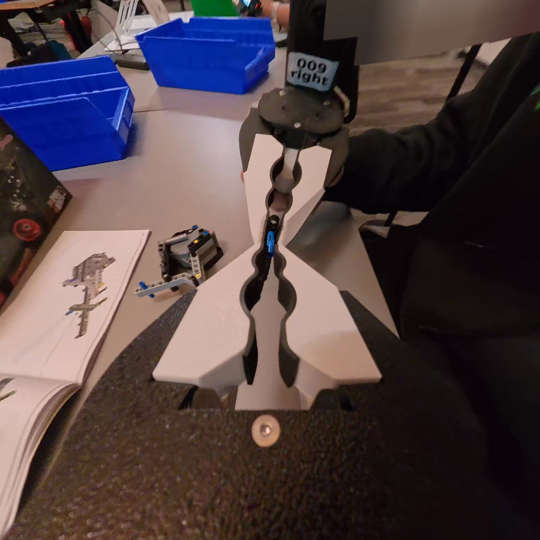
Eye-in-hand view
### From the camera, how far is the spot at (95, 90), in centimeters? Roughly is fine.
49

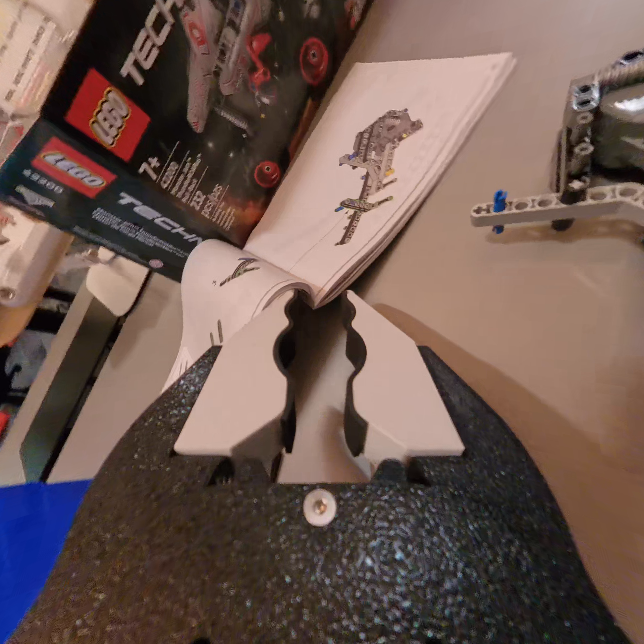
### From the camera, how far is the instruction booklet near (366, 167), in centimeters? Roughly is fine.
20

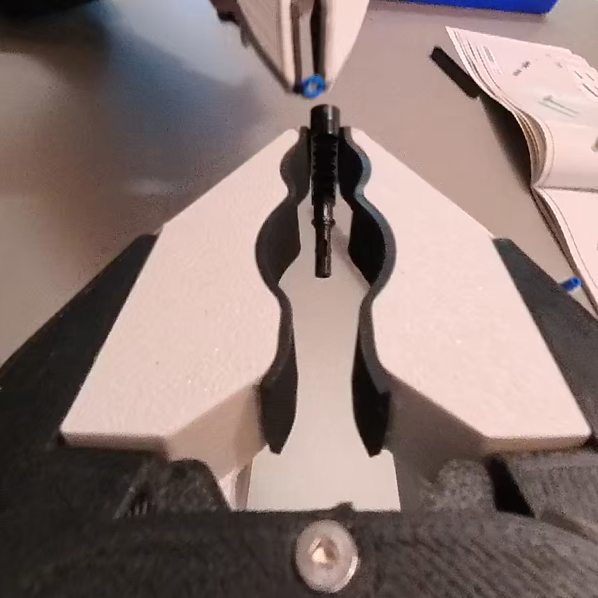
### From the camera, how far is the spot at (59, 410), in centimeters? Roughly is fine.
7

